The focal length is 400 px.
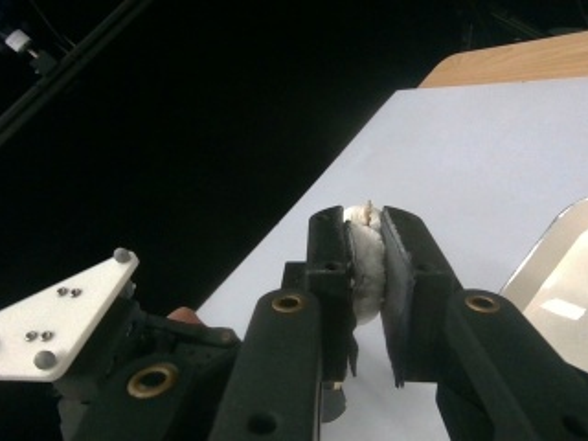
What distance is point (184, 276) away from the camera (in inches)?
42.34

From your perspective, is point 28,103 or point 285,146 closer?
point 28,103

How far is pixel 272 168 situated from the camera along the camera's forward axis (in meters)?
1.091

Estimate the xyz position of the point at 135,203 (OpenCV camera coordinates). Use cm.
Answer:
(-38.0, -4.2, 99.0)

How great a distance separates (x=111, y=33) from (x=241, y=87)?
0.988 feet

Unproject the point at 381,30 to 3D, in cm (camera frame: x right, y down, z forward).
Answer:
(25.3, -54.9, 113.3)

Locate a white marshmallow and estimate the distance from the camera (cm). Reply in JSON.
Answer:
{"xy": [366, 252], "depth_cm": 10.2}

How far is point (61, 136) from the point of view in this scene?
0.915 meters

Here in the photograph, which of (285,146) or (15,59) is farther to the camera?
(285,146)

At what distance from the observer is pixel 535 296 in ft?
0.735

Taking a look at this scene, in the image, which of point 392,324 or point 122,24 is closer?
point 392,324

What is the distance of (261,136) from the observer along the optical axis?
3.478 feet

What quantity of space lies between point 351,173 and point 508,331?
0.428m

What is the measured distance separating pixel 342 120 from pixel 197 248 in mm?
540

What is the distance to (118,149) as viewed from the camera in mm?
953

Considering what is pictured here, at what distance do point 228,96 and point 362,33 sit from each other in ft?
1.413

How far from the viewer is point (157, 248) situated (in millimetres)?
1032

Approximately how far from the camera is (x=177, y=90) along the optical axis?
3.167 ft
